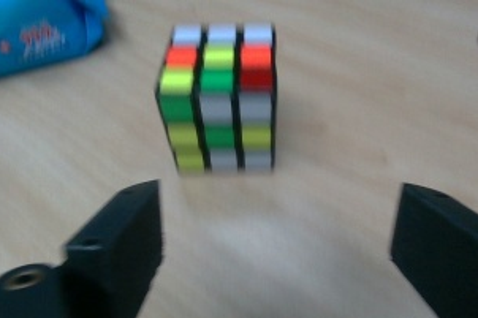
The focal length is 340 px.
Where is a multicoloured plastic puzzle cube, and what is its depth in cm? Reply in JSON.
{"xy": [217, 83], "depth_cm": 15.4}
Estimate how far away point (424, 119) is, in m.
0.212
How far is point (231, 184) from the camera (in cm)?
19.0
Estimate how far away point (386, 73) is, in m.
0.240
